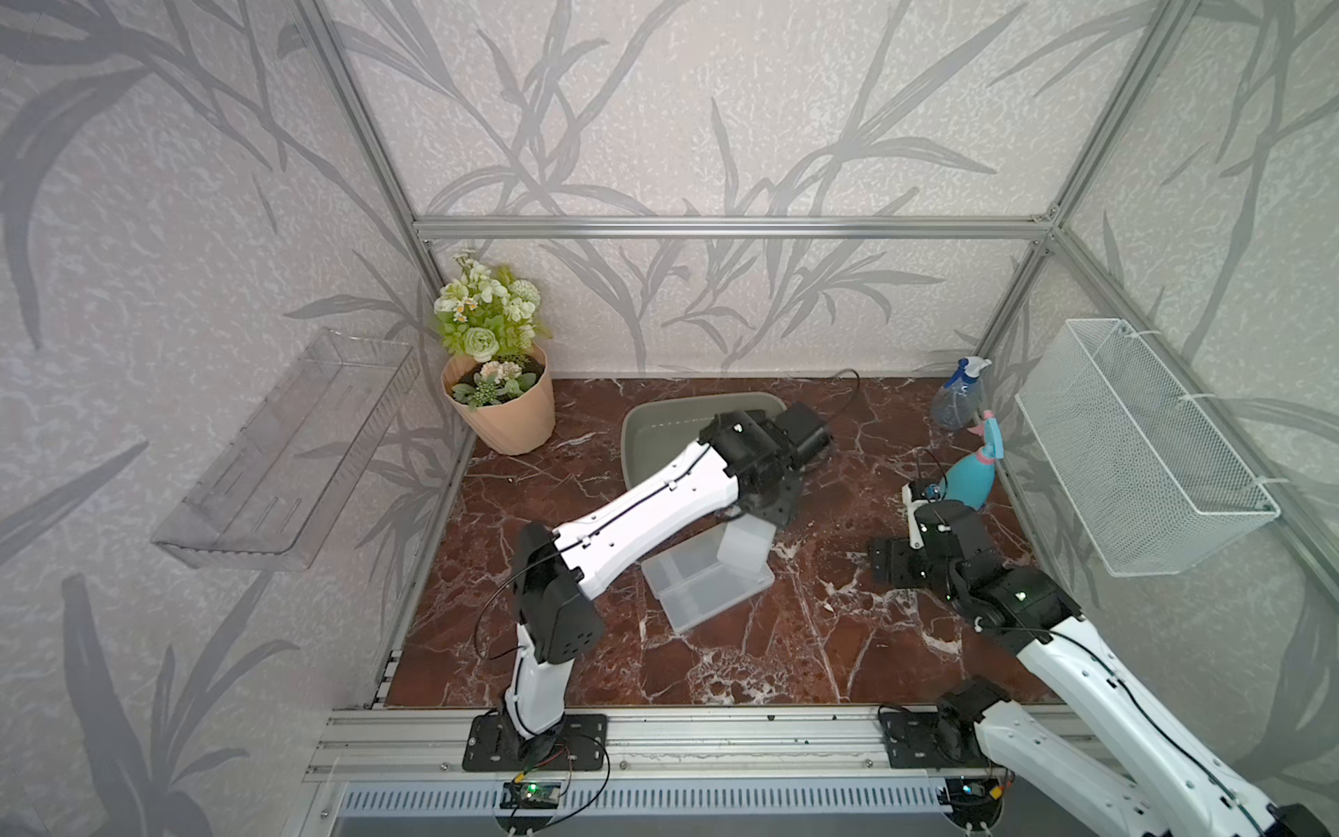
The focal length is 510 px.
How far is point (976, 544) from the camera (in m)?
0.570
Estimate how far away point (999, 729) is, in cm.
61.2
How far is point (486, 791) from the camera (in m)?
0.716
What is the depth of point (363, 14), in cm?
73.0
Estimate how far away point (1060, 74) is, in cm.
79.5
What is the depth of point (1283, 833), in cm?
38.4
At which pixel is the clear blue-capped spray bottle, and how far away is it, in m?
(953, 406), 1.164 m
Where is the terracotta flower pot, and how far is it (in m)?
(515, 426), 0.979 m
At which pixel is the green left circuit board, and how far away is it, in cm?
(513, 794), 72.2 cm
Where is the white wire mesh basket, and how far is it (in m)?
(1160, 493), 0.619 m
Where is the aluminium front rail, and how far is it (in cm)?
(647, 748), 75.7 cm
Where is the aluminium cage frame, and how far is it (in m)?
(344, 742), 0.763 m
